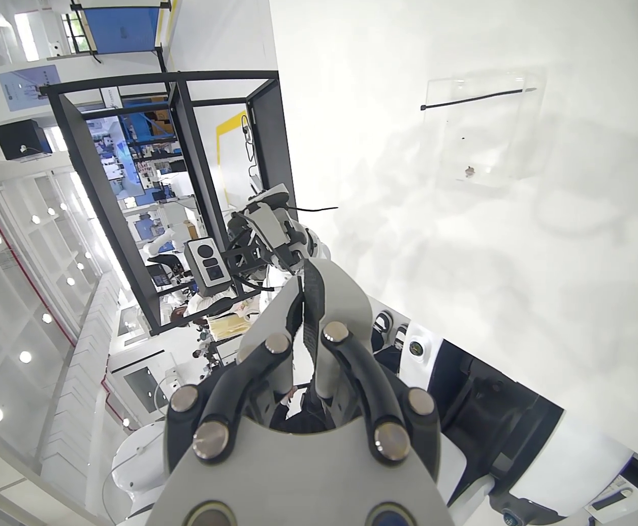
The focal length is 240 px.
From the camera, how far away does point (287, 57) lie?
0.461 metres

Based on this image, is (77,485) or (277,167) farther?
(77,485)

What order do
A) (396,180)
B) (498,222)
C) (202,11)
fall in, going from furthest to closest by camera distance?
(202,11) > (396,180) > (498,222)

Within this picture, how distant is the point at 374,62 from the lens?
1.059 feet

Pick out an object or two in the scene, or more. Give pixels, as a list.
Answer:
- clear sheet (521,145)

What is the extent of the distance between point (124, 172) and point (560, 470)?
203.54 inches

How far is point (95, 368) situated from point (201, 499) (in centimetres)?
545.6

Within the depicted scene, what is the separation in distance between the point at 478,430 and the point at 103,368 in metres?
5.380

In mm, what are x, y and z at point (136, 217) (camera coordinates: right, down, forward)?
(-3135, -755, 4021)

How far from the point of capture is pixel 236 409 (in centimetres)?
6.4

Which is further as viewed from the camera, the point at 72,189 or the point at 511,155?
the point at 72,189

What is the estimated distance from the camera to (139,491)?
13.22 inches

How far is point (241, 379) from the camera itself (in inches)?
2.83

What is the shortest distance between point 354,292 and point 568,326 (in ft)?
0.936

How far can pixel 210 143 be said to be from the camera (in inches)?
126.27

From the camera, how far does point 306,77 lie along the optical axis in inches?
17.32

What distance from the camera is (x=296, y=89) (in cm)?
47.4

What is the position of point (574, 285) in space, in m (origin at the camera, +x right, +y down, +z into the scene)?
(0.248, 0.023, 0.230)
